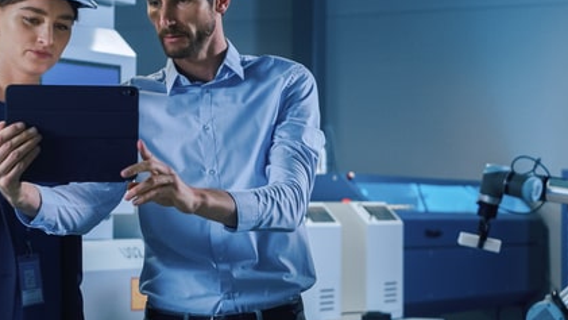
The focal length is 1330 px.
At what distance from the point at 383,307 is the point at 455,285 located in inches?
48.2

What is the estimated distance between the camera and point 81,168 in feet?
6.54

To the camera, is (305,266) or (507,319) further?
(507,319)

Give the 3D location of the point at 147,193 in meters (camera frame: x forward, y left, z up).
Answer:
(2.01, 0.20, -0.05)

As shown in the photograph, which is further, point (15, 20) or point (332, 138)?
point (332, 138)

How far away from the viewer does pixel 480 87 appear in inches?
319

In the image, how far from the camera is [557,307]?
417 centimetres

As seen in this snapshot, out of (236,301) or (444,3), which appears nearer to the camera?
(236,301)

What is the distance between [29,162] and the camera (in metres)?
1.94

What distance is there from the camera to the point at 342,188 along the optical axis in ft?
19.1

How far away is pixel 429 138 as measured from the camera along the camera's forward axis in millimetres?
8274

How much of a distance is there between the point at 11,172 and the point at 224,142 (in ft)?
1.64

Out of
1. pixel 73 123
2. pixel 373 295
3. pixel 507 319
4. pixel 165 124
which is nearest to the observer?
pixel 73 123

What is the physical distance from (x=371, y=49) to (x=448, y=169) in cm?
93

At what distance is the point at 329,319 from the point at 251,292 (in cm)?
305

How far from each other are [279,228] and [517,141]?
236 inches

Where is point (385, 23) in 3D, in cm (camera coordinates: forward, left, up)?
(843, -64, 86)

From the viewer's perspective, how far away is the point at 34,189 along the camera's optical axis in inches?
79.0

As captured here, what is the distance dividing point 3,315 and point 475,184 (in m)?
6.09

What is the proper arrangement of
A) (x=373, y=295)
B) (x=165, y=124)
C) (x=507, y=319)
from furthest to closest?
(x=507, y=319), (x=373, y=295), (x=165, y=124)

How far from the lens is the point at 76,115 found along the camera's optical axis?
199 cm

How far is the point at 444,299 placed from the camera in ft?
21.7

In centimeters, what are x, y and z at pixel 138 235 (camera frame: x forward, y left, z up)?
(440, 48, -25)
